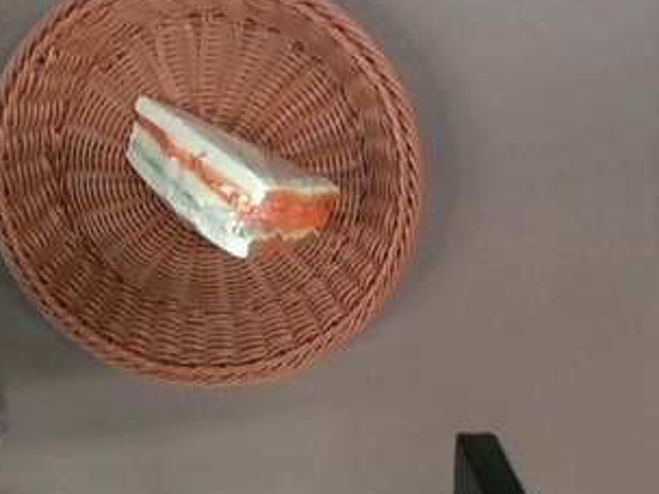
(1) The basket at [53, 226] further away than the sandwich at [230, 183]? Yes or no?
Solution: Yes.
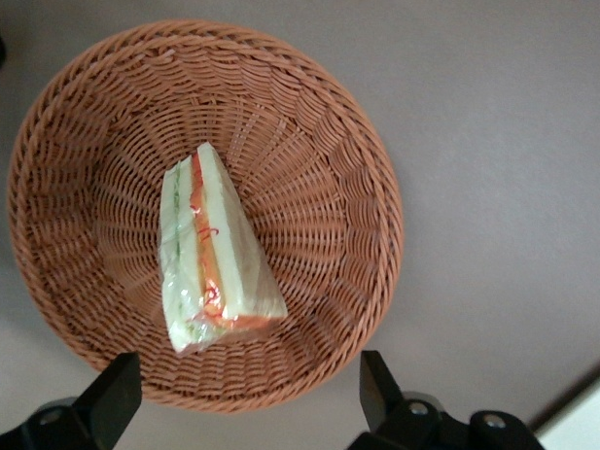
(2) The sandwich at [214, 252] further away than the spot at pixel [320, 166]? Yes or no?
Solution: No.
